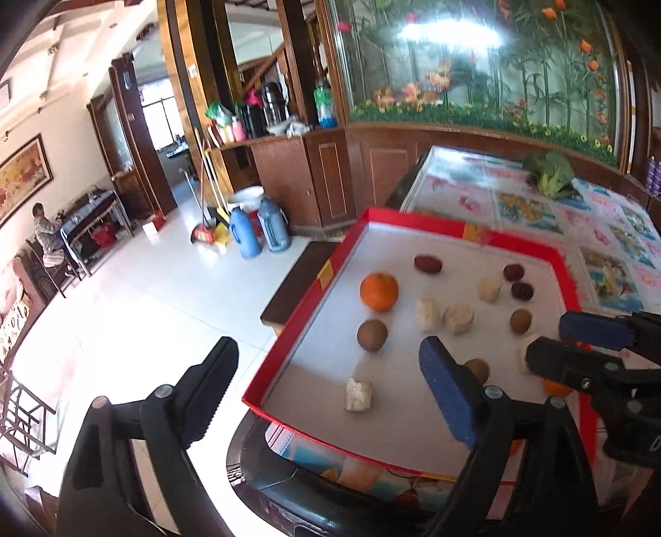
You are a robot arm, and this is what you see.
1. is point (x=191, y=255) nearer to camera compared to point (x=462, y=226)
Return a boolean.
false
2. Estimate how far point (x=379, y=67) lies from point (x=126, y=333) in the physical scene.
around 2.286 m
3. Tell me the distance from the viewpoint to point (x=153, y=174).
around 2.556 m
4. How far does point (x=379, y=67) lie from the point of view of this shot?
around 1.024 m
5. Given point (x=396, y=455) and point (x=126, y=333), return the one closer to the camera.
point (x=396, y=455)
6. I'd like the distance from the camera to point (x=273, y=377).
around 0.175 m
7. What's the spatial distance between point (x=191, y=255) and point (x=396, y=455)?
around 2.130 m
